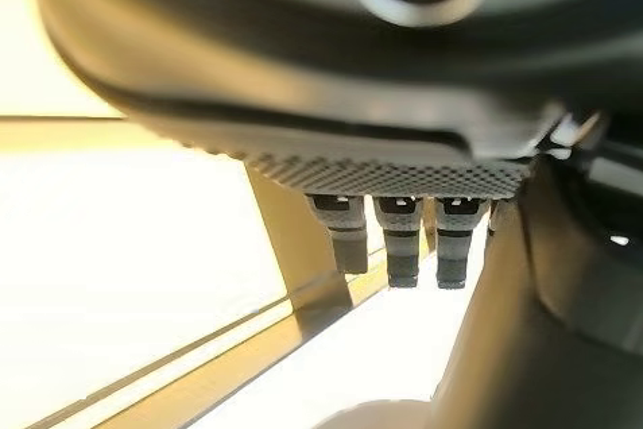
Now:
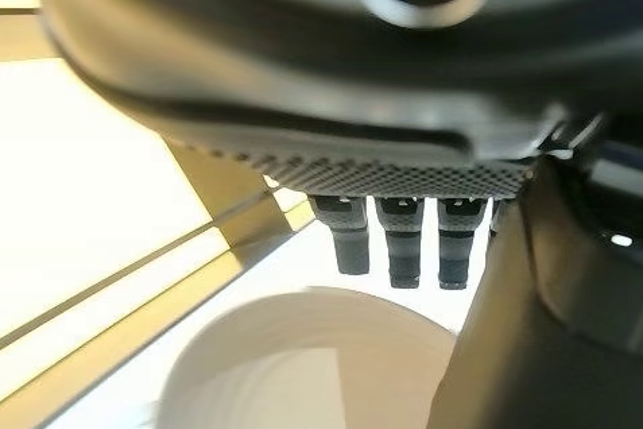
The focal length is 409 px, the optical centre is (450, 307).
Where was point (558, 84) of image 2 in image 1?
on the gripper
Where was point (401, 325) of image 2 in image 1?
out of view
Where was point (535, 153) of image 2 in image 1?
on the gripper
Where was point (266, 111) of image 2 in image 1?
on the gripper
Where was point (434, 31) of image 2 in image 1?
on the gripper
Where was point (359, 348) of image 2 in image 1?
out of view
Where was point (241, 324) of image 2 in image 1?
[359, 422]
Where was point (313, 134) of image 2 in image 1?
on the gripper
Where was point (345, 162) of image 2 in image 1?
on the gripper
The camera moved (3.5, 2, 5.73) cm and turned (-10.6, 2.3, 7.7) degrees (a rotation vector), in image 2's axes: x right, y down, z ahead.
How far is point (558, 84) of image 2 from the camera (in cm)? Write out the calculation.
In image 1: it moves with the camera, so can't triangulate
Depth by eye ≈ 4.7 cm
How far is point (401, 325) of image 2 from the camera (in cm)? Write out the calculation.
In image 1: out of view, so can't triangulate
Depth by eye ≈ 16.5 cm
